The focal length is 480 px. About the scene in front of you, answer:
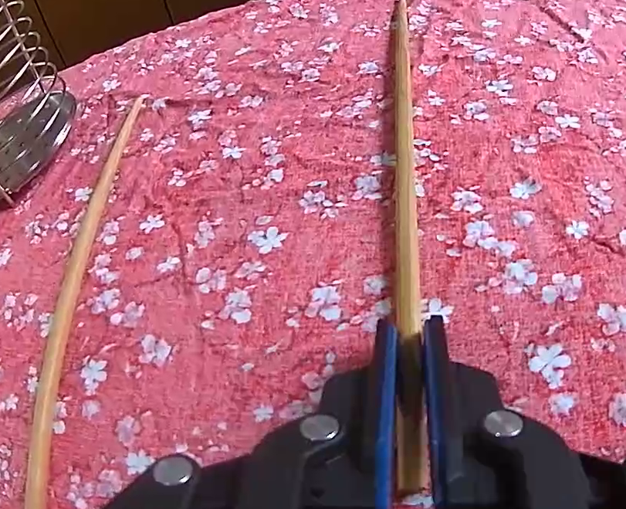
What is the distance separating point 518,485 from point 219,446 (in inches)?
3.28

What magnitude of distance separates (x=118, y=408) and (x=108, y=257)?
0.207 ft

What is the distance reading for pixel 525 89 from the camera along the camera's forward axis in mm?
182

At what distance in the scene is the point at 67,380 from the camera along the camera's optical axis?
5.70 inches

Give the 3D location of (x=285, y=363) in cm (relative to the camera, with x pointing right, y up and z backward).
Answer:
(-0.8, -3.1, -13.2)

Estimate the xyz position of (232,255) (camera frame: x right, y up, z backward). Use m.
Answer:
(-0.027, 0.000, -0.160)

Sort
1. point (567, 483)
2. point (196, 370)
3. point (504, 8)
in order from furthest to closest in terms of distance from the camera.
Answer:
point (504, 8), point (196, 370), point (567, 483)

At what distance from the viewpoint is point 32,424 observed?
0.443 ft

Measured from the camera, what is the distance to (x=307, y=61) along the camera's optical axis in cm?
22.6

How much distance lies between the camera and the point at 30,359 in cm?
15.4

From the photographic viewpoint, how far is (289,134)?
0.19m

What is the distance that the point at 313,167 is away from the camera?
6.99 inches

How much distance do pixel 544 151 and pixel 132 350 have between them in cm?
16.1

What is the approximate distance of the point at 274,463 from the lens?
0.07m

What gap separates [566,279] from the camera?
0.412 ft

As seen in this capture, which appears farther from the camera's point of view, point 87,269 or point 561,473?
point 87,269

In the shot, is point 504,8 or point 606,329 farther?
point 504,8

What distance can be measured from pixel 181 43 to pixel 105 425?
230 millimetres

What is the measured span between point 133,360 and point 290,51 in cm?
17.5

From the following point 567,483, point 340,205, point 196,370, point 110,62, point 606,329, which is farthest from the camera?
point 110,62

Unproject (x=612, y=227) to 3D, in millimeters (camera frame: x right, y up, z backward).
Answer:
(96, 8, -132)

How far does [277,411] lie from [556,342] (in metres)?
0.08

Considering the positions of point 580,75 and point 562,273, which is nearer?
point 562,273
